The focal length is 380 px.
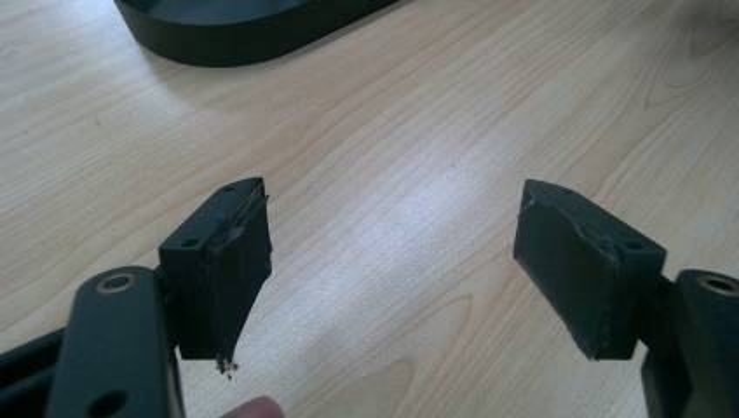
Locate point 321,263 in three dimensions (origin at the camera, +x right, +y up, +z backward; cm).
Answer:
(-2.2, -2.5, -17.5)

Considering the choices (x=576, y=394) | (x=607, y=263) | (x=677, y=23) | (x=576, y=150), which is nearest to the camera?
(x=607, y=263)

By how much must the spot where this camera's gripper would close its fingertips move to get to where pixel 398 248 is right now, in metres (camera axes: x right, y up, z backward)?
(0.009, -0.023, -0.073)

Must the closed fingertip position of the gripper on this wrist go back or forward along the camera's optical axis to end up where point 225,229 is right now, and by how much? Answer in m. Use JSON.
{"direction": "back", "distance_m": 0.023}

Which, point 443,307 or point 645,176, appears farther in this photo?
point 645,176

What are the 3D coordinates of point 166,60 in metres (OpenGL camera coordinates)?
(-0.129, 0.095, -0.239)

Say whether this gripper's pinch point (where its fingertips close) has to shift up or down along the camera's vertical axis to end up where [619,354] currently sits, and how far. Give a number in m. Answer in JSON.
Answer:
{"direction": "down", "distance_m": 0.034}

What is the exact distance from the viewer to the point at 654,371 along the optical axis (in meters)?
0.066

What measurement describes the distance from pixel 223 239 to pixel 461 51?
22.8cm

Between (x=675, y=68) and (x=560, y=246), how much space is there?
0.855 ft

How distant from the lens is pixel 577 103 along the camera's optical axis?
9.26 inches

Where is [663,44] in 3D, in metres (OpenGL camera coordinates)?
(0.211, 0.119, -0.270)

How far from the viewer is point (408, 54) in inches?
9.89

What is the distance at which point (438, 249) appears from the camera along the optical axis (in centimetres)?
18.1

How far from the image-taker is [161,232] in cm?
17.9

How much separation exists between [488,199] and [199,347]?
0.157 meters

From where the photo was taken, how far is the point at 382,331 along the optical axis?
16.0 cm

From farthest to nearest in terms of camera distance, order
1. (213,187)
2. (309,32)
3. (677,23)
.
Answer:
(677,23)
(309,32)
(213,187)

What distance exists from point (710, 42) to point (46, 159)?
1.425ft

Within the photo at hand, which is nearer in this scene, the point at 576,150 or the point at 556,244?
the point at 556,244

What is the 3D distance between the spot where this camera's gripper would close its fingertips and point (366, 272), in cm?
7.4

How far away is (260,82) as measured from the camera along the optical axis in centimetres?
23.2

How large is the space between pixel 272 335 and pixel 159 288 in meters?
0.092

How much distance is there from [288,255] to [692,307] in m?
0.147

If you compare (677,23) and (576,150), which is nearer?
(576,150)

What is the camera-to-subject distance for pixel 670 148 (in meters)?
0.220

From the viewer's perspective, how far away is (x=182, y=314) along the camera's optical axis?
7.6cm
